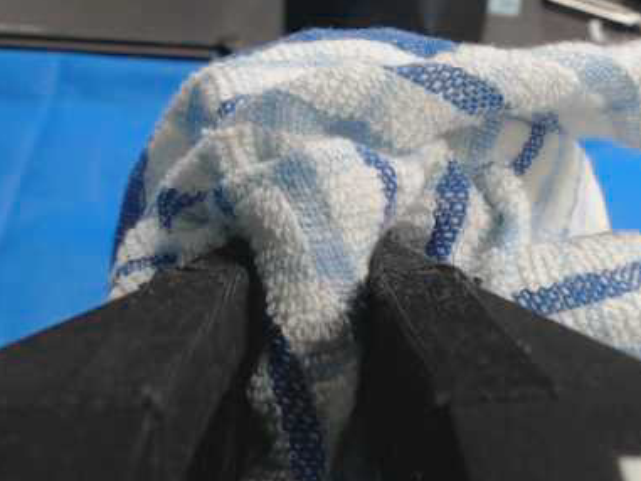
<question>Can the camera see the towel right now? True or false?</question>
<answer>True.</answer>
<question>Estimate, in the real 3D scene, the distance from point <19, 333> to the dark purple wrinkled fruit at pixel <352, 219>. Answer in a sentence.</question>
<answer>The camera can't see the dark purple wrinkled fruit from here.</answer>
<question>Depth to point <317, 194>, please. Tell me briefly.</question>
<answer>Depth: 12.1 cm.</answer>
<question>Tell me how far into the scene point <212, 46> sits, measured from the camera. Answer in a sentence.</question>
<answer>Point <212, 46> sits about 68.8 cm away.</answer>
